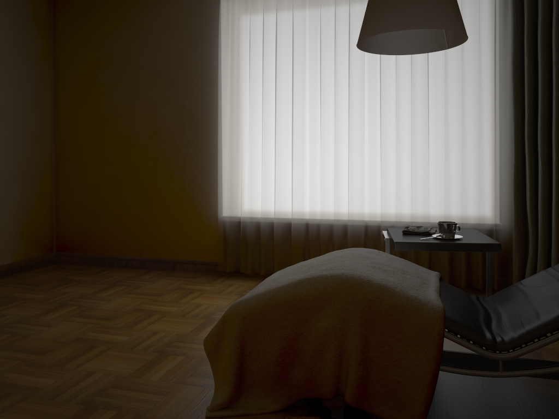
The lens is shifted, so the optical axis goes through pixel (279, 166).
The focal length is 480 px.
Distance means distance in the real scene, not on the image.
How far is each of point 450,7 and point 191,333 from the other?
6.61 feet

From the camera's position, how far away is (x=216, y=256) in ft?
13.0

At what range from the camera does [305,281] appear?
1.77m

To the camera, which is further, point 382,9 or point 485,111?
point 485,111

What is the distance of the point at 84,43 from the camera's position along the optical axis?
4326 millimetres

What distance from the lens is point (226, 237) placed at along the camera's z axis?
382 centimetres

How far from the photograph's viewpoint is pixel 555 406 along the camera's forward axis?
1.79 m

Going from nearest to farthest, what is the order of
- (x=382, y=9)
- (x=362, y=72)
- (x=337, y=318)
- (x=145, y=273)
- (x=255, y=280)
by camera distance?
(x=337, y=318), (x=382, y=9), (x=362, y=72), (x=255, y=280), (x=145, y=273)

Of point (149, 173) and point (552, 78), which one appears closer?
point (552, 78)

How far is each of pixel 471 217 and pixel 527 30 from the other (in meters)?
1.26

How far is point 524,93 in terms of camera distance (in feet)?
10.2

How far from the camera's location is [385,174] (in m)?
3.45

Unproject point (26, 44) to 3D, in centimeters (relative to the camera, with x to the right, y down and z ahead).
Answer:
(-218, -105, 415)

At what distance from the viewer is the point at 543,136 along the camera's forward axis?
9.59ft

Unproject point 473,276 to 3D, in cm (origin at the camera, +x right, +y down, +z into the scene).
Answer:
(134, 76, 332)

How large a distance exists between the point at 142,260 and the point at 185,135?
1153 millimetres

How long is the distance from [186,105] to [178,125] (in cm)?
19

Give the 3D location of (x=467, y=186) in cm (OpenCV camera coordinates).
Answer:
(129, 14, 330)

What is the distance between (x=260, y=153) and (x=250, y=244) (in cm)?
72

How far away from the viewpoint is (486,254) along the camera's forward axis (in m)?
2.57

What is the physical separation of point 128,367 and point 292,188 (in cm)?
184

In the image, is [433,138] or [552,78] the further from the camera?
[433,138]

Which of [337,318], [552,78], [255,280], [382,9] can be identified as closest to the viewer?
[337,318]
